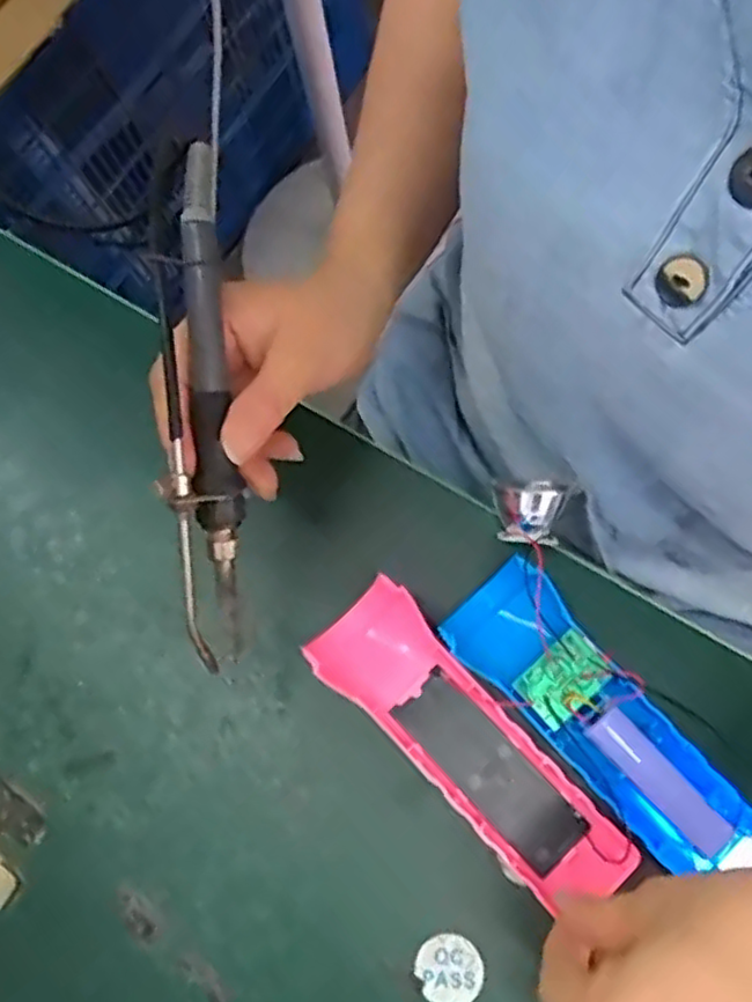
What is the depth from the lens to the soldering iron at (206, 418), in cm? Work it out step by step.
Edges: (182, 149), (217, 673)
True span parallel to the image plane ~ 20.2 cm
Span in the image = sqrt((217 - 182)**2 + (673 - 149)**2) = 525 px
Focal length ~ 770 px
Depth = focal length * true span / span in the image = 770 * 20.2 / 525 = 29.6 cm
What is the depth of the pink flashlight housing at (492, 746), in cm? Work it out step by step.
Edges: (344, 614), (607, 894)
True span parallel to the image plane ~ 16.3 cm
Span in the image = sqrt((607 - 344)**2 + (894 - 614)**2) = 384 px
Depth = focal length * true span / span in the image = 770 * 16.3 / 384 = 32.7 cm
